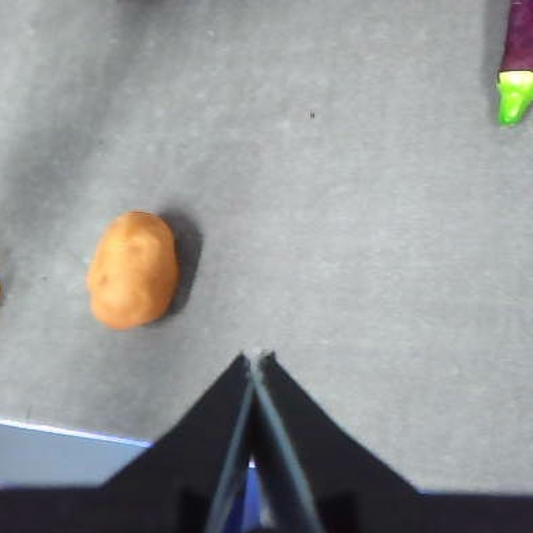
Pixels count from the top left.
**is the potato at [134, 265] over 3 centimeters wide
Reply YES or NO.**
YES

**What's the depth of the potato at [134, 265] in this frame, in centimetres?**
The distance between the lens and the potato at [134, 265] is 43.9 centimeters.

